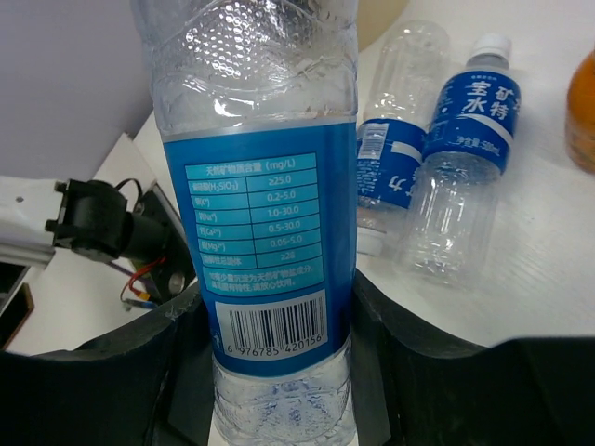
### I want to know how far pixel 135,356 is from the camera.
6.4 cm

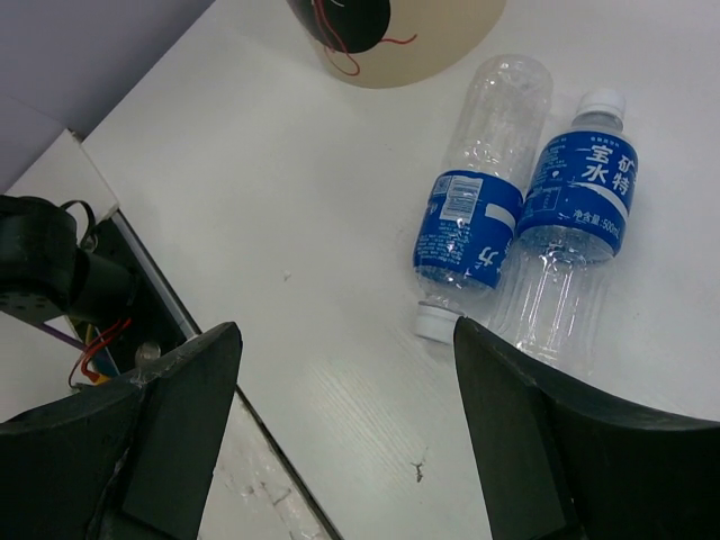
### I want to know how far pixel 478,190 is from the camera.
28.6 cm

